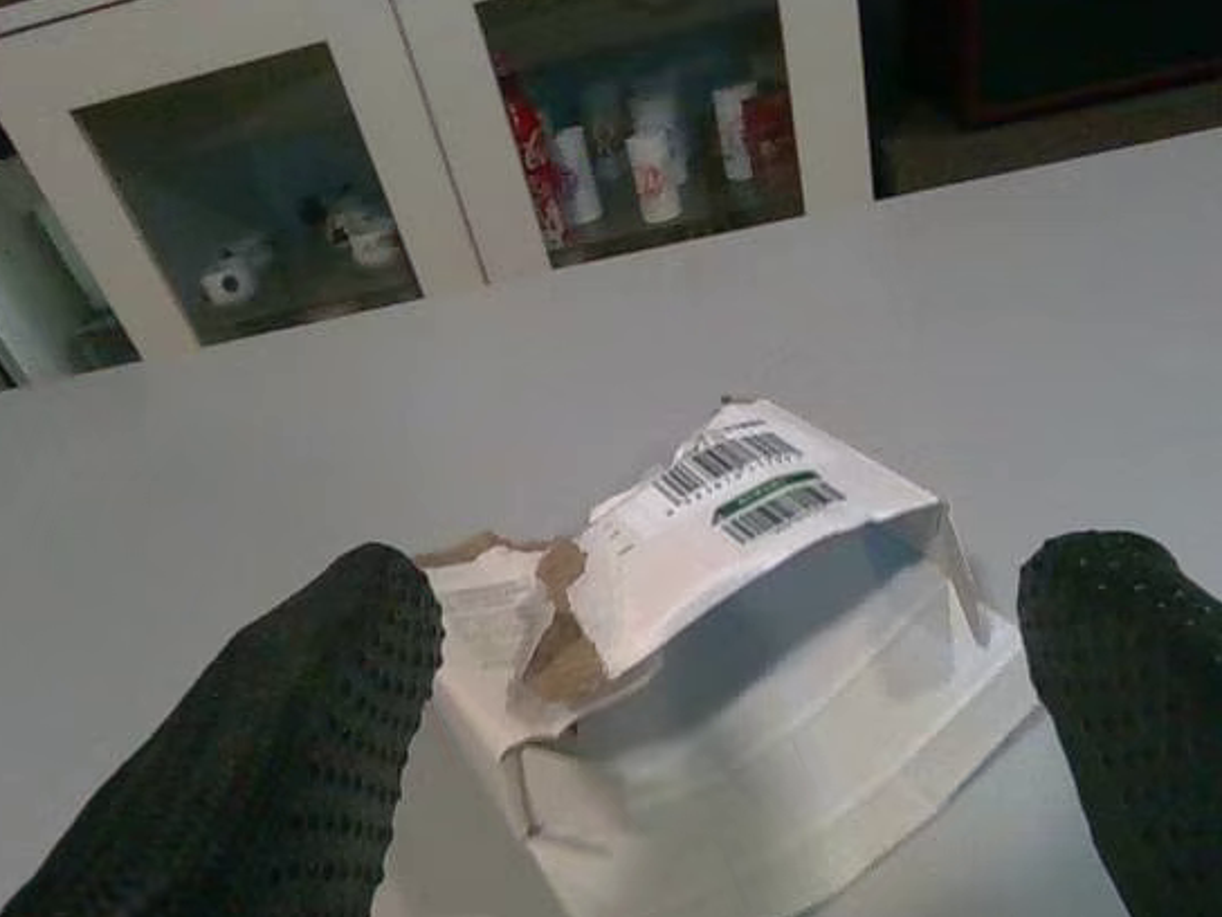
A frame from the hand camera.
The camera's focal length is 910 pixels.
The torn white packet has a width of 10.3 centimeters.
From the lens, the torn white packet is about 17.4 centimeters away.
